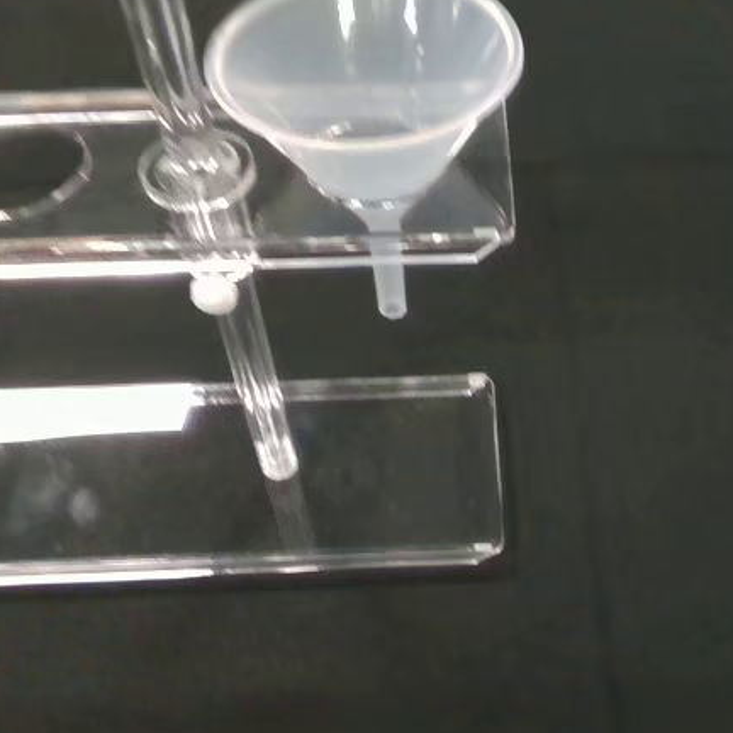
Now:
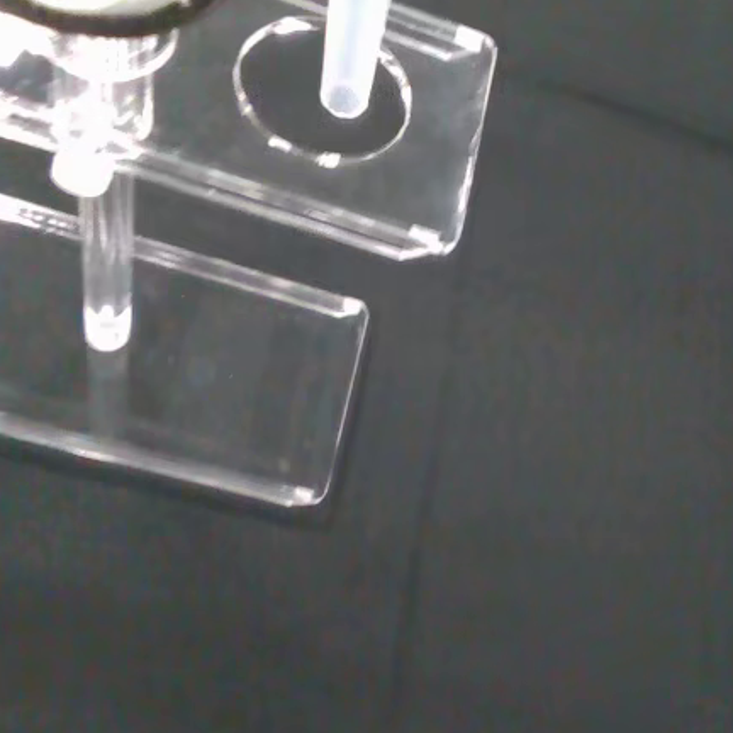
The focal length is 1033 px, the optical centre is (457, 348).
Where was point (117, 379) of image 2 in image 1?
[297, 500]
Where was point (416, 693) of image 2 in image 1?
[647, 697]
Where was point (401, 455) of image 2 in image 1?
[562, 493]
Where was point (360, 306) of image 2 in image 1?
[483, 377]
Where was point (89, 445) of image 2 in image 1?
[289, 562]
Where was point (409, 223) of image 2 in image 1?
[471, 230]
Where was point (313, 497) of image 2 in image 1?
[493, 548]
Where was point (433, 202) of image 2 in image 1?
[486, 209]
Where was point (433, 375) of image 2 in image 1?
[568, 418]
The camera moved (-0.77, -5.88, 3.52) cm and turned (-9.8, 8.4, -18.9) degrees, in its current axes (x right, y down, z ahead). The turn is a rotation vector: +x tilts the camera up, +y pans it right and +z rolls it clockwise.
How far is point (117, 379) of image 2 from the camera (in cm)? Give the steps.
Same point in image 1: (297, 500)
Lens distortion: small
Without the rotation = (297, 500) rotated by (9.8, -8.4, 18.9) degrees = (128, 240)
Disparity in y = 240 - 379 = -139 px
Pixels from centre = 240 - 348 = -108 px
Depth = (focal length * move down - pixels from centre * move ahead) / disparity = (1033 * (-5.88) - (-108) * 3.52) / (-139) = (-6074.04 - (-380.16)) / (-139) = -5693.88 / (-139) = 41.0 cm
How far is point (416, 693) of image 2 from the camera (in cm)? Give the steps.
Same point in image 1: (647, 697)
Lens distortion: small
Without the rotation = (647, 697) rotated by (9.8, -8.4, 18.9) degrees = (403, 526)
Disparity in y = 526 - 693 = -167 px
Pixels from centre = 526 - 348 = 178 px
Depth = (focal length * move down - pixels from centre * move ahead) / disparity = (1033 * (-5.88) - 178 * 3.52) / (-167) = (-6074.04 - 626.56) / (-167) = -6700.6 / (-167) = 40.1 cm
